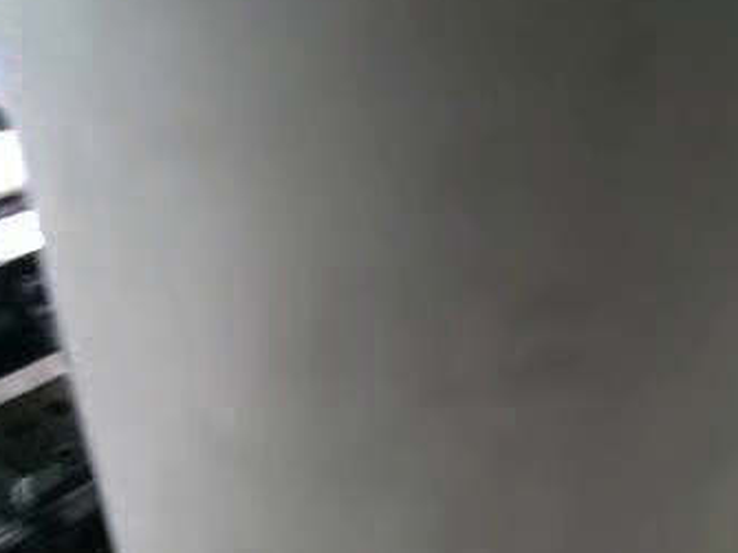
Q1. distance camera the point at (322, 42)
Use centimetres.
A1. 3.6

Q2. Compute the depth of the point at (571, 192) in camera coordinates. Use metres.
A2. 0.038

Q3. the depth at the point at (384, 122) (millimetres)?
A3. 37

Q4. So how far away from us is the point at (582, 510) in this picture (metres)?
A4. 0.043

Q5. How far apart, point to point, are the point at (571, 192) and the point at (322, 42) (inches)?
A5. 0.5

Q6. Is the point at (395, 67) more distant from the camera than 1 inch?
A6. yes

